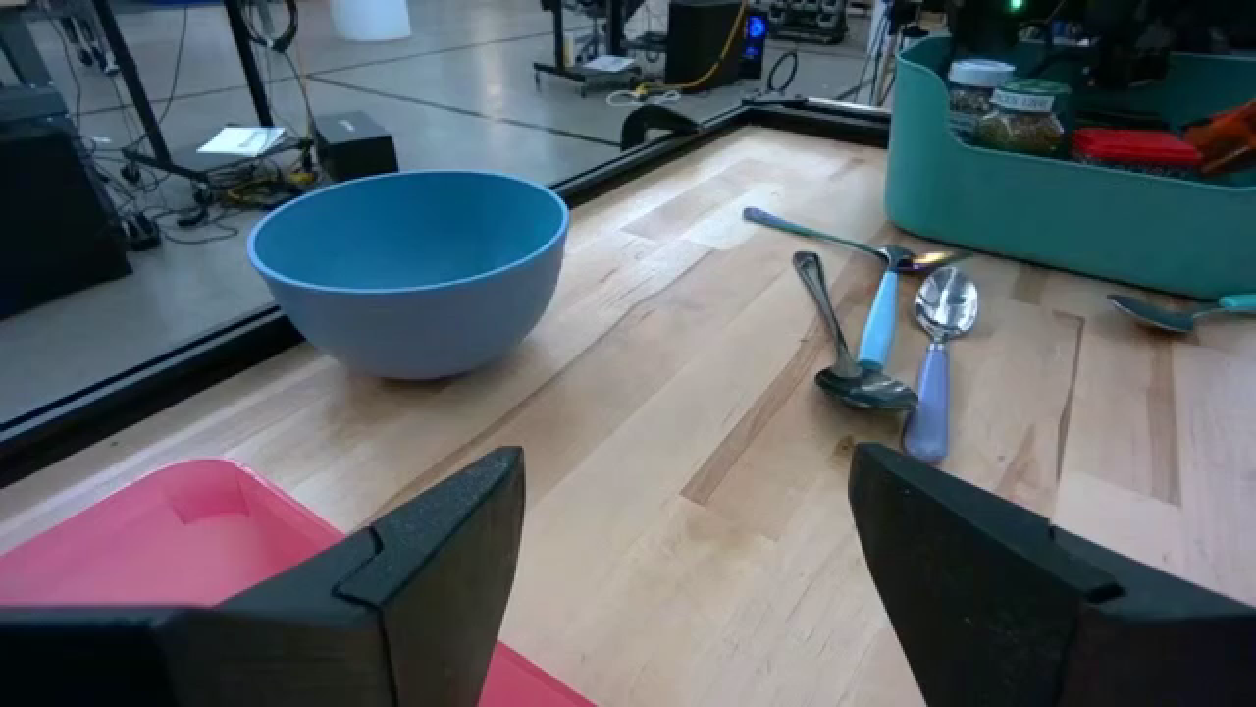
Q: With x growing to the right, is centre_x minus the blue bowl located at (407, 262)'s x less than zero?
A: no
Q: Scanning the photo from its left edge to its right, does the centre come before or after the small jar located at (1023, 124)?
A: before
